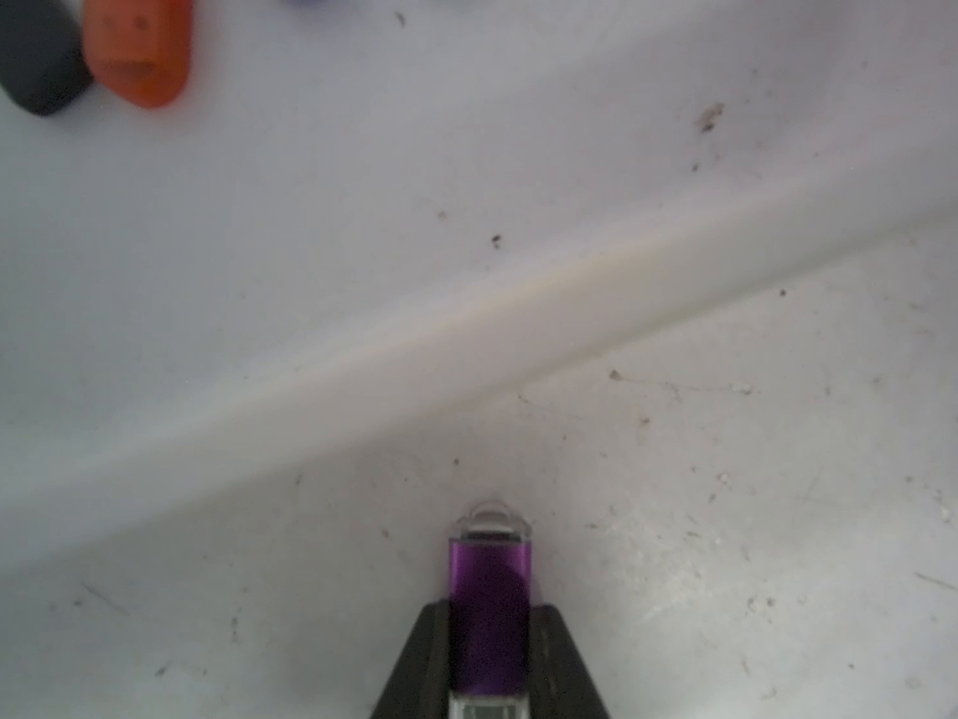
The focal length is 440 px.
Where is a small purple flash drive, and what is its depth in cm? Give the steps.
Position in the image: (489, 543)
Opposite edges: (450, 635), (527, 635)
Size in the image = 527 − 450 = 77 px
Real size ≈ 1.5 cm
Depth = focal length × real size ÷ size in the image = 440 × 1.5 ÷ 77 = 8.6 cm
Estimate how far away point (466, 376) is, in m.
0.094
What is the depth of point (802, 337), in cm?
9.2
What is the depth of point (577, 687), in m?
0.070
